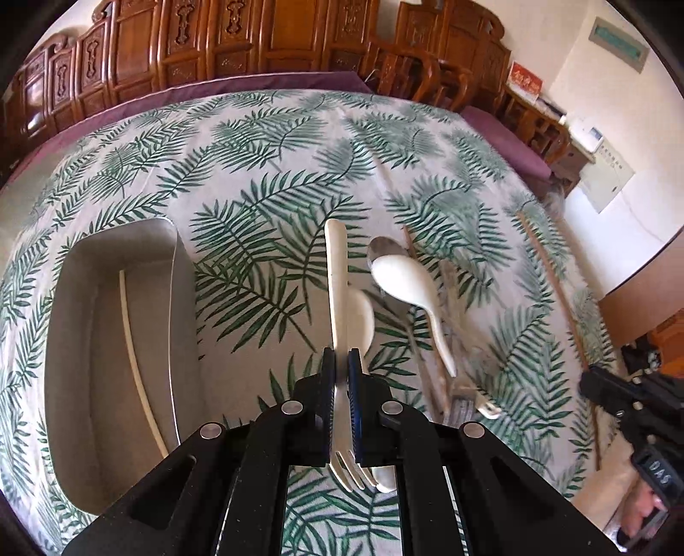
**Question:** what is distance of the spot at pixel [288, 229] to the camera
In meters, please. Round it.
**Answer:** That's 0.24 m.

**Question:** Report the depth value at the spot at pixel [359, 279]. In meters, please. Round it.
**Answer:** Roughly 0.23 m from the viewpoint.

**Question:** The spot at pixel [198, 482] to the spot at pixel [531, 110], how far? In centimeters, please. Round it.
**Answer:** They're about 158 cm apart.

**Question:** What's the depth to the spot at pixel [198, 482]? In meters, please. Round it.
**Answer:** I'd estimate 0.04 m.

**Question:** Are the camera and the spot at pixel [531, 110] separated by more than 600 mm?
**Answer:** yes

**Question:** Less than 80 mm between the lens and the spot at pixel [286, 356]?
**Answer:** no

